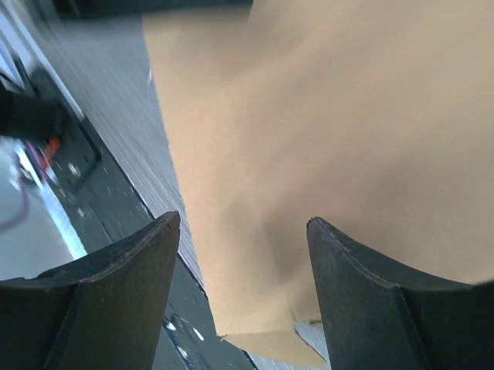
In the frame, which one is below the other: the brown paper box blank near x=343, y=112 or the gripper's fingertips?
the gripper's fingertips

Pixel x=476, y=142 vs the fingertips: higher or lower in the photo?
higher

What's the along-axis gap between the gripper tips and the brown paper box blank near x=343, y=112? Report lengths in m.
approximately 0.071 m

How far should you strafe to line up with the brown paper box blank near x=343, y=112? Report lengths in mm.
61 mm to the right

